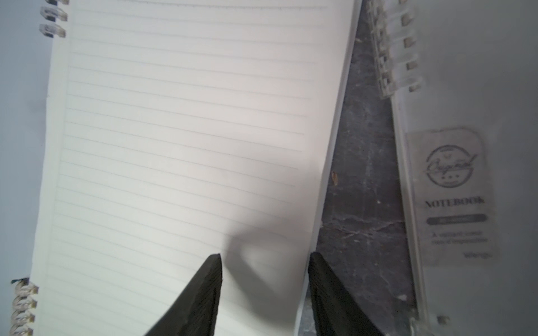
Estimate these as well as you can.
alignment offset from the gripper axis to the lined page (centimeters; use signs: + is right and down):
(-4.2, -7.1)
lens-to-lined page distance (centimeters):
11.1
